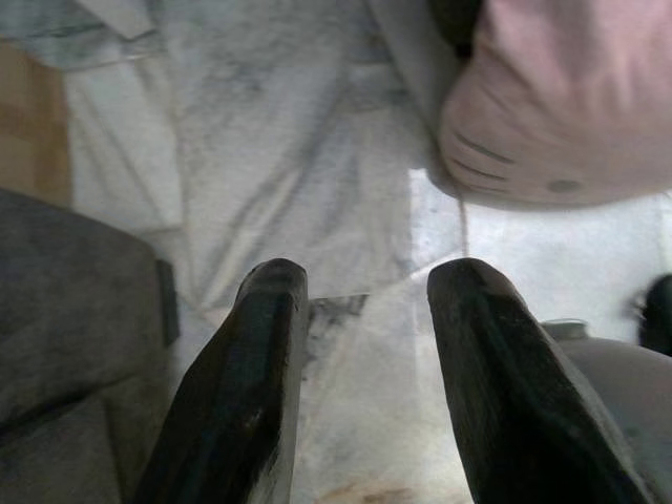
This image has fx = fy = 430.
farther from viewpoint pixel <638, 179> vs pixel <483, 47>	pixel <638, 179>
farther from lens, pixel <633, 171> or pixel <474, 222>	pixel <474, 222>
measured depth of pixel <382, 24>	24.8 inches
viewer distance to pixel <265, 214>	25.7 inches
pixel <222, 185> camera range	26.2 inches
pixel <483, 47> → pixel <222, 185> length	17.3 inches
